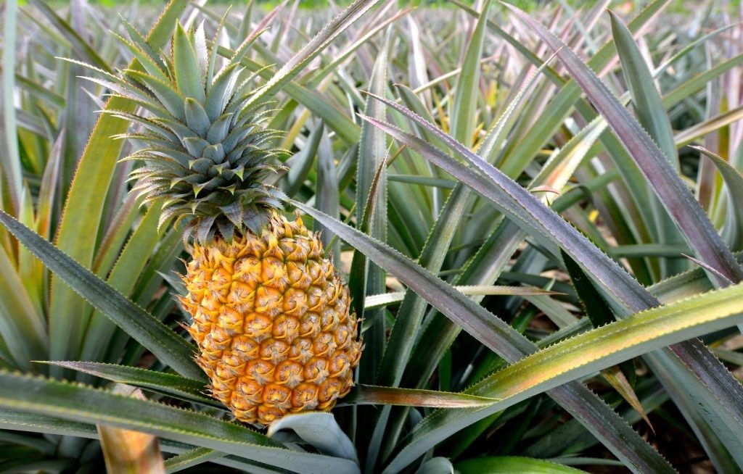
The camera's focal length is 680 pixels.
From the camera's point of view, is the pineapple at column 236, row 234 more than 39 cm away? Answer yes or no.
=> yes
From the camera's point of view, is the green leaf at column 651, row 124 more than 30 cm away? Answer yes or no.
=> yes
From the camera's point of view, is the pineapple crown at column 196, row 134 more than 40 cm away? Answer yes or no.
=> yes
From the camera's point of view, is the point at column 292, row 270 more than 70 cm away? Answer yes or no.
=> no
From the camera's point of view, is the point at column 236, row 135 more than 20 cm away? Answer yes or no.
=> yes
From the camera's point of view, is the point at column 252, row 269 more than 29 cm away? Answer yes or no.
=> yes
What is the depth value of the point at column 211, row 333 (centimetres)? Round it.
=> about 49 cm
